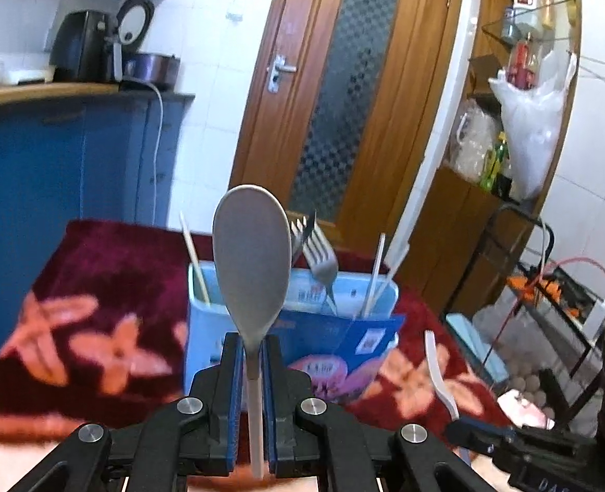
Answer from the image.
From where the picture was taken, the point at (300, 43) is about 1.230m away.
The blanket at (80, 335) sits 0.251m from the camera.
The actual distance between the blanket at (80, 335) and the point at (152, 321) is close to 0.081m.
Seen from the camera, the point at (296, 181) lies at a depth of 1.512m.
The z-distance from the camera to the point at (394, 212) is 1.566m.
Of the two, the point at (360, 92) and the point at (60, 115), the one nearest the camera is the point at (60, 115).
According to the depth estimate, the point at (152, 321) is 0.310m from the camera.
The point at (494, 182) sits 0.984m from the camera.
